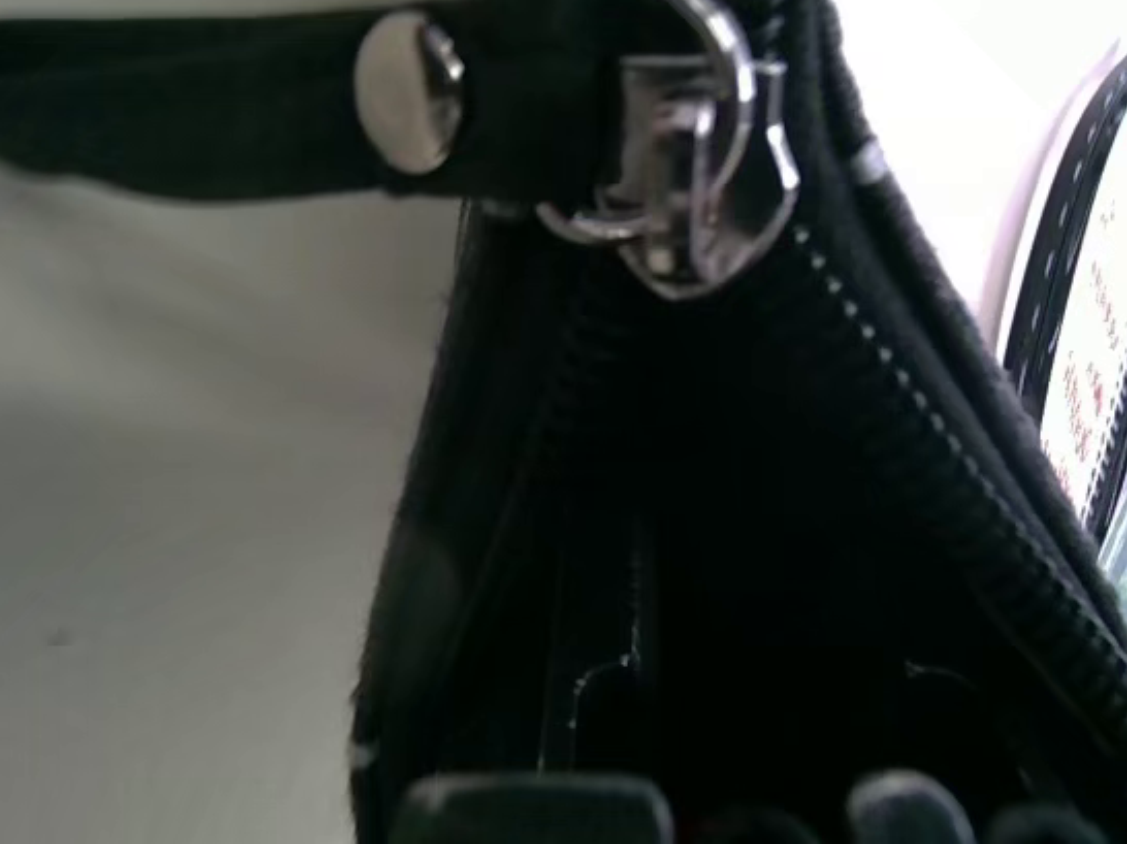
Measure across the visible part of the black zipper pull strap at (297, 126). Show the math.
Physical size ≈ 1.4 cm
Endpoints: (297, 15), (297, 197)
Size in the image = 197 - 15 = 182 px
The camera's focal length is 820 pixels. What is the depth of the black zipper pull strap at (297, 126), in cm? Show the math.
Depth = focal length × physical size / size in the image = 820 × 1.4 / 182 = 6.3 cm
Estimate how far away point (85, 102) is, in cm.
6.7
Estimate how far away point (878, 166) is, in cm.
6.2
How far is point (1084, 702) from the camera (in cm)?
6.6
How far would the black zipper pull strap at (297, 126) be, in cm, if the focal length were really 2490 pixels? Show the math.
Depth = focal length × physical size / size in the image = 2490 × 1.4 / 182 = 19.2 cm
